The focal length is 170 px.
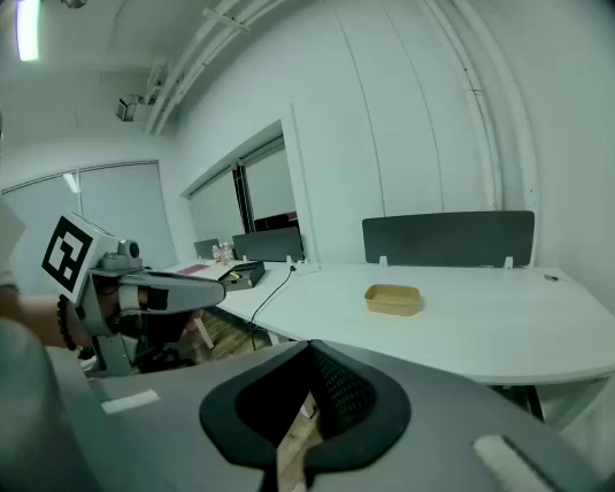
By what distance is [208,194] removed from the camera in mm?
2025

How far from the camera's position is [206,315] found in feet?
6.767

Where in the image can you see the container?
(392, 300)

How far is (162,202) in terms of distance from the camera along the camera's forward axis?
2.069 m

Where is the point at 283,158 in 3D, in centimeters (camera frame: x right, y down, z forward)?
(-19.7, -72.1, 134.2)

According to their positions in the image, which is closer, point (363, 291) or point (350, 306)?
point (350, 306)

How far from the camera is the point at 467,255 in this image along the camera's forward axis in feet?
1.957

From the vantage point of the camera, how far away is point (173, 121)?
2.044 meters

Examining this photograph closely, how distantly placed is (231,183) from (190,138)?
1.022 m

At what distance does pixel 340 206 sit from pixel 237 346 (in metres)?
1.507

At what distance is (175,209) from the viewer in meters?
2.215

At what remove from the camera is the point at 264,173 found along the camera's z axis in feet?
4.873

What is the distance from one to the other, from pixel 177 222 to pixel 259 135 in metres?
1.920

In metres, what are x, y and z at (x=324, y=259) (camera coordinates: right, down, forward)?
(0.116, 0.088, 1.156)

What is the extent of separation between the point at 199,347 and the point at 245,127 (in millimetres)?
2103

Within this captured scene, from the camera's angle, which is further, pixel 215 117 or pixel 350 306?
pixel 215 117

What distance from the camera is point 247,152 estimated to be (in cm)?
147.8

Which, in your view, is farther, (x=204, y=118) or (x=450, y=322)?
(x=204, y=118)
